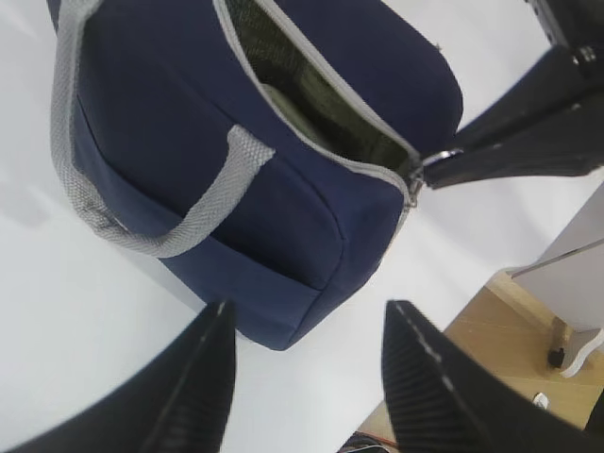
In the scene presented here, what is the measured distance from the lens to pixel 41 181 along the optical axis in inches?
14.53

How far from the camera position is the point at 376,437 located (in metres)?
1.049

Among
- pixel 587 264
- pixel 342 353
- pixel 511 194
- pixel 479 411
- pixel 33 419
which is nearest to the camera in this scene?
pixel 479 411

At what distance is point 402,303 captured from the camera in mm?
115

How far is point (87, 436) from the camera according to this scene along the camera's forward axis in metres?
0.064

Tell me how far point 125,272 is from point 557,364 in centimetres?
148.8

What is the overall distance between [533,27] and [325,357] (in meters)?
0.589

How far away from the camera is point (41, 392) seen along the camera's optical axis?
31.5cm

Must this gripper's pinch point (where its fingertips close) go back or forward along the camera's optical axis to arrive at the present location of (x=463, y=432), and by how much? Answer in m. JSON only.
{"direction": "back", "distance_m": 0.054}

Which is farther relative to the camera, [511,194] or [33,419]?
[511,194]

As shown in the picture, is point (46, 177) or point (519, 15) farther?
point (519, 15)

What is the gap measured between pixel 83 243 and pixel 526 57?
61.0cm

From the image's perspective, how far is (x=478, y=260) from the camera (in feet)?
1.570

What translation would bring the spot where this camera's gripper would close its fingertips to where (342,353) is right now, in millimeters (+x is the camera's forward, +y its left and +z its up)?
(271, -31, -88)

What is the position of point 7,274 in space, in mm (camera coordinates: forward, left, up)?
(335, 211, -45)

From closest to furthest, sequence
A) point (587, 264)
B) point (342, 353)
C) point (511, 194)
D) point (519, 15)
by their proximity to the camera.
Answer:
1. point (342, 353)
2. point (511, 194)
3. point (519, 15)
4. point (587, 264)

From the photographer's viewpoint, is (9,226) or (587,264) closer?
(9,226)

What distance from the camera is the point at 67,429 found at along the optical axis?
0.066m

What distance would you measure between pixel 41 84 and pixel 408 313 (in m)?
0.407

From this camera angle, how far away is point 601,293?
1.329 meters

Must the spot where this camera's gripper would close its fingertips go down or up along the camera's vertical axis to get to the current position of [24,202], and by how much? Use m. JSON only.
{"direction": "up", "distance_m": 0.039}

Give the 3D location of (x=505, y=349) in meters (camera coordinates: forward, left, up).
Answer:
(1.415, -0.615, -0.418)

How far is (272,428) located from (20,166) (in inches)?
11.09

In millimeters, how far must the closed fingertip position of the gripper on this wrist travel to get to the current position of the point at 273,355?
267

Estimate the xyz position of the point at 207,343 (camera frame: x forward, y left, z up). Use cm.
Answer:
(9.2, 1.9, -2.6)

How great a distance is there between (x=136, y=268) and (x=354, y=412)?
0.208 m

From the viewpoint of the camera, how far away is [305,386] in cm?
37.1
